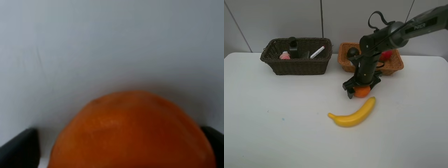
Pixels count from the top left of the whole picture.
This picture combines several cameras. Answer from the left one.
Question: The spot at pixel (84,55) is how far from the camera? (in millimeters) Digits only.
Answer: 119

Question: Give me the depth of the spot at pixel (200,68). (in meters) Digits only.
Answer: 0.124

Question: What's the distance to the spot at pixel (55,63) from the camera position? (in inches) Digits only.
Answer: 4.7

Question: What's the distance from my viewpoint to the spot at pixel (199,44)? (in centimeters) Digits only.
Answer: 12.0

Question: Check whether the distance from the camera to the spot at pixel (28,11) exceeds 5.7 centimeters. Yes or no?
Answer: Yes.

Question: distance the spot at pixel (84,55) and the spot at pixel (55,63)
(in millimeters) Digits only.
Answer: 17

